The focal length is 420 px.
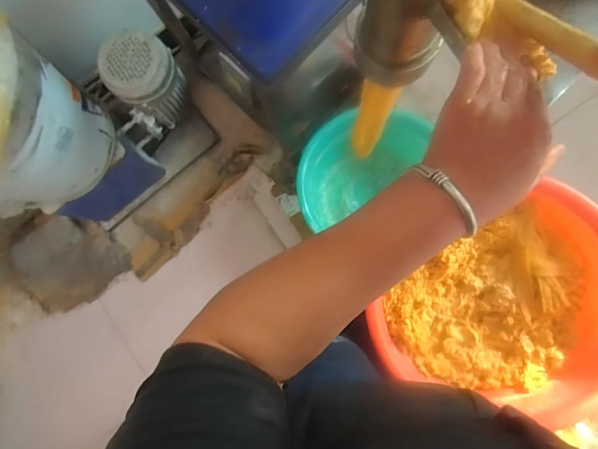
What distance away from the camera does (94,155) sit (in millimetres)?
993

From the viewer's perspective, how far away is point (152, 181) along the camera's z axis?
1381 millimetres

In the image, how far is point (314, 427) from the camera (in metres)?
0.401

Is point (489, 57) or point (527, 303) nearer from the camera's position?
point (489, 57)

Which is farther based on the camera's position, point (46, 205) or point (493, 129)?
point (46, 205)

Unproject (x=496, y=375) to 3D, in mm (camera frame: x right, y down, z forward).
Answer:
(359, 274, 757)

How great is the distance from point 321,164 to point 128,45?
625mm

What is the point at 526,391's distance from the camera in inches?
29.57

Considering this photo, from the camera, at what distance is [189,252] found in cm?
145.1

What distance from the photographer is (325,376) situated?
21.97 inches

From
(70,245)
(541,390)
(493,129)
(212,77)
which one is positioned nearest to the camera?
(493,129)

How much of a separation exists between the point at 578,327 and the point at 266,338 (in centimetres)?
69.5

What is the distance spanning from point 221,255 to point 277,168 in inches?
14.19

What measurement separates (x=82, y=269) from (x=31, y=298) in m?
0.213

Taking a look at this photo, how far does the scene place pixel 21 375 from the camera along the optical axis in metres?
1.508

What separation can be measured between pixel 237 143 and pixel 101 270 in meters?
0.683

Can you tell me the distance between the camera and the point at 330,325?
310 mm

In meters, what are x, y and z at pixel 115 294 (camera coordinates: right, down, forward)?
(-0.632, 0.239, 1.432)

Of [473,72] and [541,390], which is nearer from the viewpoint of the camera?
[473,72]

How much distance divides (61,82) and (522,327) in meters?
1.002

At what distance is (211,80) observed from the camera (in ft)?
4.282

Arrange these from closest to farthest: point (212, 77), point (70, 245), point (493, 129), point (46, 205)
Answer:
point (493, 129), point (46, 205), point (212, 77), point (70, 245)

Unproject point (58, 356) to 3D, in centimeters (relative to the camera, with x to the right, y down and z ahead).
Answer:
(-88.4, 48.6, 153.1)
